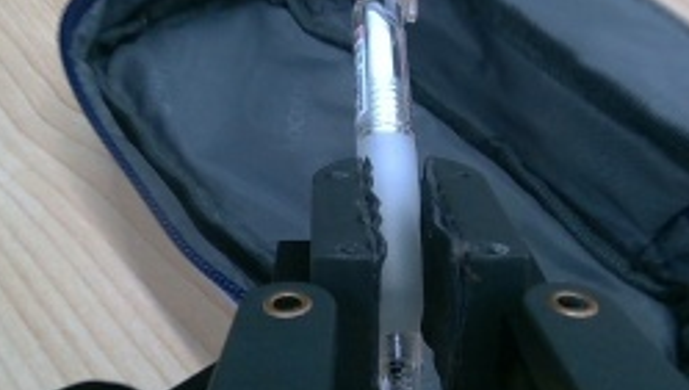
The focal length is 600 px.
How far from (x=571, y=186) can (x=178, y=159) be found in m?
0.128

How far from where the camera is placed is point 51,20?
0.822 ft

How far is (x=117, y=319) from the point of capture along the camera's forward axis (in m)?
0.188

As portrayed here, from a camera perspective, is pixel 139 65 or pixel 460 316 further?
pixel 139 65

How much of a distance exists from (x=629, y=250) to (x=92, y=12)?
188 millimetres

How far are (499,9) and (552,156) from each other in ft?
0.165

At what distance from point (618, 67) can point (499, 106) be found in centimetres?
4.1

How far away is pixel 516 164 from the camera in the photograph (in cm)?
20.4

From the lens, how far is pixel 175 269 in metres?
0.196

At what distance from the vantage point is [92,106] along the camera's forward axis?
0.177 m

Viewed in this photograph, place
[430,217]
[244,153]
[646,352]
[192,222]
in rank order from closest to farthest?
1. [646,352]
2. [430,217]
3. [192,222]
4. [244,153]

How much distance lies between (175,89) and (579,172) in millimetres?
140

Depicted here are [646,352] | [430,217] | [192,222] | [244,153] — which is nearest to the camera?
[646,352]

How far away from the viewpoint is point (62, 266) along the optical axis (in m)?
0.196

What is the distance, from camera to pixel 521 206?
20.1 centimetres

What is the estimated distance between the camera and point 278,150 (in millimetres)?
207

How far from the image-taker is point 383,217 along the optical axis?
9.4 cm

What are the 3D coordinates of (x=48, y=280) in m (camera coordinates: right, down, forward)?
(-0.095, 0.027, 0.194)

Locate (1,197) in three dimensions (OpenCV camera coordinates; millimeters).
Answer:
(-119, 1, 208)

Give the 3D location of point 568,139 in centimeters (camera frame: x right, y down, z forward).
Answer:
(7.1, -1.8, 18.9)

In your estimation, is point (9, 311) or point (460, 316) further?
point (9, 311)

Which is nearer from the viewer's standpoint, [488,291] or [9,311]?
[488,291]

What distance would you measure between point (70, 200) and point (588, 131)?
6.79 inches
